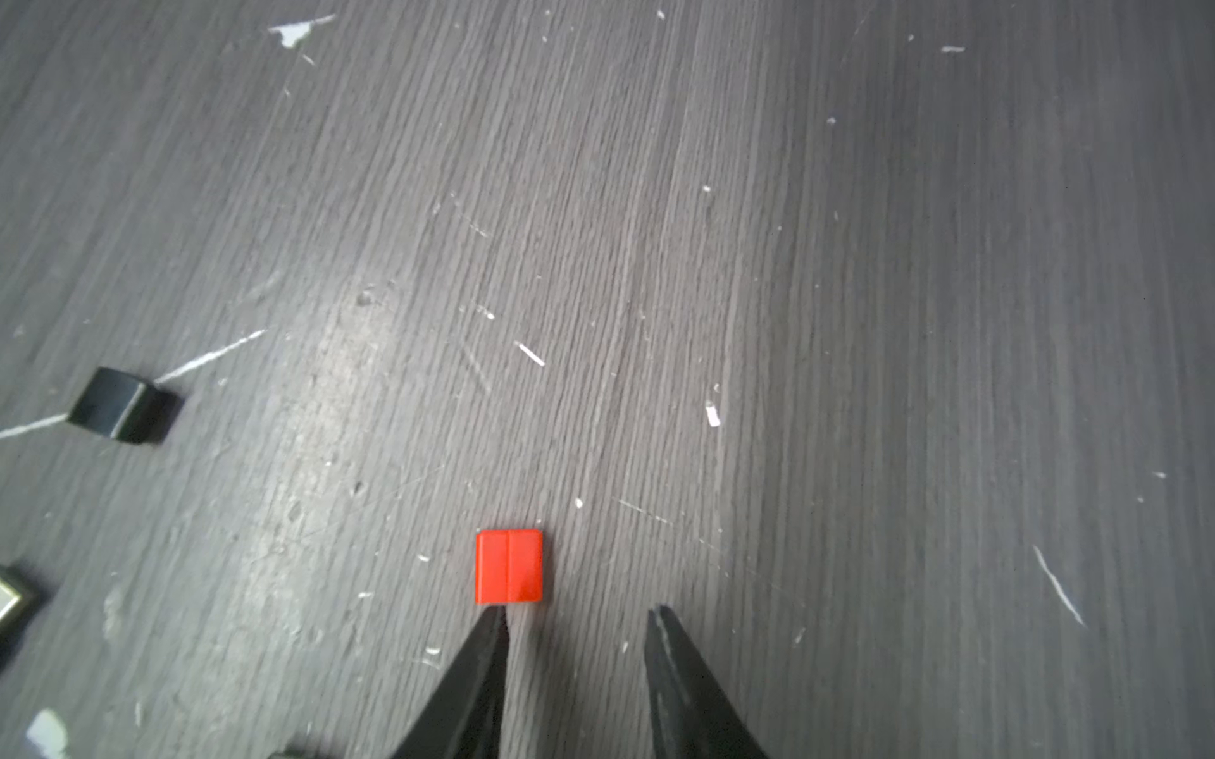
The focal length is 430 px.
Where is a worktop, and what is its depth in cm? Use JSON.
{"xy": [854, 329], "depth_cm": 13.9}
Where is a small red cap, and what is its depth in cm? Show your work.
Position in the image: (508, 567)
Edge pixels: (475, 566), (543, 566)
Size in pixels = 543 - 475 = 68 px
Real size ≈ 1.7 cm
Depth = focal length · real size / size in pixels = 430 · 1.7 / 68 = 10.8 cm
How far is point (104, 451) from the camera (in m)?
0.11
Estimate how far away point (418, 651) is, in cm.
10.8
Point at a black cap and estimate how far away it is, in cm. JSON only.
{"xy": [122, 414], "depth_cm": 10.6}
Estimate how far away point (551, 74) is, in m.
0.15
